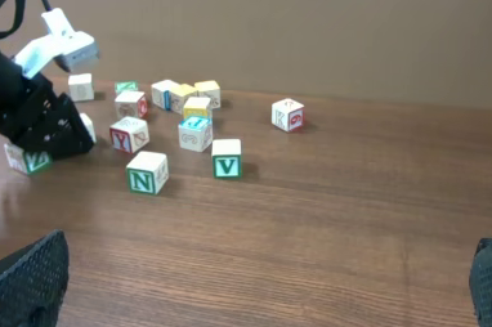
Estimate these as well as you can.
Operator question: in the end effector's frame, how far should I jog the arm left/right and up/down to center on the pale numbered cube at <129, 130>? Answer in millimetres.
Go 162 mm to the left and 153 mm down.
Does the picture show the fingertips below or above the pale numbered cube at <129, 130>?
The fingertips appear below the pale numbered cube at <129, 130> in the picture.
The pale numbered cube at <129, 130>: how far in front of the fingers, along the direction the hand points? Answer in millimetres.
I'd say 346 mm.
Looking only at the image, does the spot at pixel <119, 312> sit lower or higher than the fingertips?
The spot at pixel <119, 312> is lower in the image.
